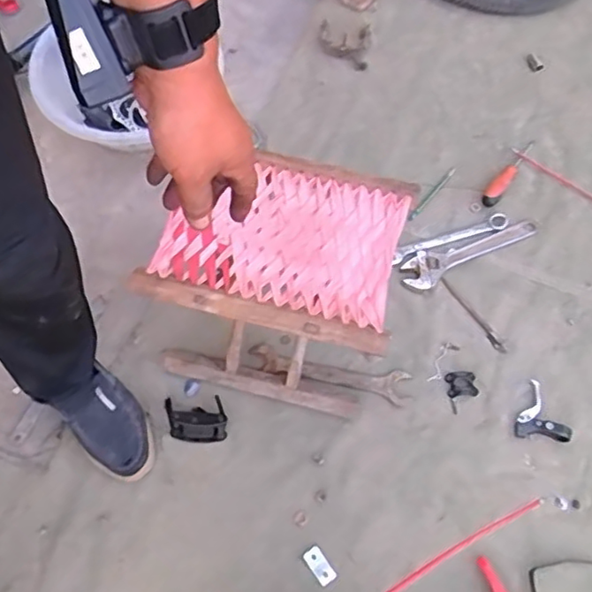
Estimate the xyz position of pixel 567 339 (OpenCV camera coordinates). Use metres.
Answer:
(0.447, 0.072, 1.015)

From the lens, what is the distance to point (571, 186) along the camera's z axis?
3.606 ft

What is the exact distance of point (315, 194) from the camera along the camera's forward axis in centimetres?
82.4

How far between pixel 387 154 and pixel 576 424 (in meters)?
0.59

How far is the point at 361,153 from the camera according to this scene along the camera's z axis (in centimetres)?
119.6

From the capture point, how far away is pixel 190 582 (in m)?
0.87

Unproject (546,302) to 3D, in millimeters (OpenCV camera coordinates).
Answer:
(424, 11, 1043)

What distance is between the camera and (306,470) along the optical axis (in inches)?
36.99

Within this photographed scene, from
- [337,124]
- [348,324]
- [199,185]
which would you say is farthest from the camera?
[337,124]

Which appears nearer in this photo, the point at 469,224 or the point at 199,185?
the point at 199,185

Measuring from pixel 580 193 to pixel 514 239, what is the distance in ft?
0.47

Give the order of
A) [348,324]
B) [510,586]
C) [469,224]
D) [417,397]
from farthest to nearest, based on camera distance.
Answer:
1. [469,224]
2. [417,397]
3. [510,586]
4. [348,324]

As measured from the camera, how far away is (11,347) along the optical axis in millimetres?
750

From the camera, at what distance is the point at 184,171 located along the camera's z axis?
1.426ft

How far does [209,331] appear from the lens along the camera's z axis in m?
1.03

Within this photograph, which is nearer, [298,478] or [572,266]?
[298,478]

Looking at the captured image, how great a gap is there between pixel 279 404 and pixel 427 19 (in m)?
0.89

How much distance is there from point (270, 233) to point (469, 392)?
1.409ft

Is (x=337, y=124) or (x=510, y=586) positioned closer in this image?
(x=510, y=586)

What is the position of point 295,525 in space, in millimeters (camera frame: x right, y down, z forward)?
(-1, 337, 906)

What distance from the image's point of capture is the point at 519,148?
1.15 m

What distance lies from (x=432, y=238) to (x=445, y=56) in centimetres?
43.3

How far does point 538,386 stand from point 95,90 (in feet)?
2.69
